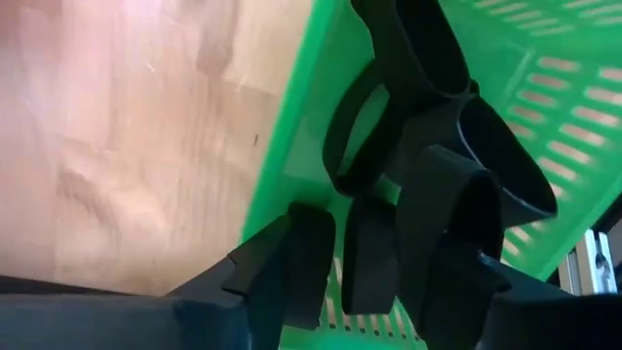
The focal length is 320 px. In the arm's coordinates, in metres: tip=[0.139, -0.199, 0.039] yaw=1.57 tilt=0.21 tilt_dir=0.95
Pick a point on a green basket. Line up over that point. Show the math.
Green basket: at (540, 45)
Going straight down, the gripper lands at: (324, 188)
Gap right in the image ≈ 0.084 m
Gap up in the image ≈ 0.058 m
Image right, in the arm's axes = (cos(yaw), sin(yaw)) = (cos(1.57), sin(1.57)) = (0.001, 1.000)
Image up, in the arm's axes = (-sin(yaw), cos(yaw)) = (-1.000, 0.001)
Move = gap right · image right + gap up · image up = 0.084 · (0.001, 1.000) + 0.058 · (-1.000, 0.001) = (-0.058, 0.084) m
New position = tip + move = (0.139, -0.199) + (-0.058, 0.084) = (0.081, -0.115) m
Distance to move = √((-0.058)² + 0.084²) = 0.102 m
Already lined up (within 0.02 m)? 0.102 ≥ 0.02, so no
